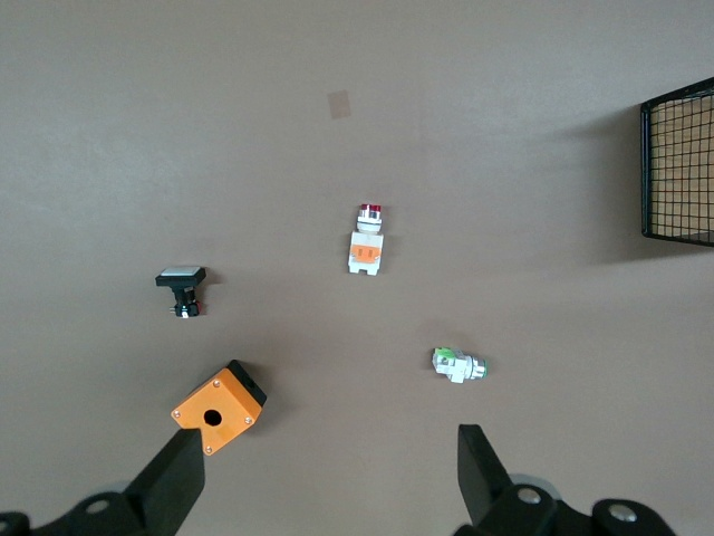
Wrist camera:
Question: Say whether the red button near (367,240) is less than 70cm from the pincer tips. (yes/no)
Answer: Yes.

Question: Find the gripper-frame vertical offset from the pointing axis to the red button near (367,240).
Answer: Up: 7.0cm.

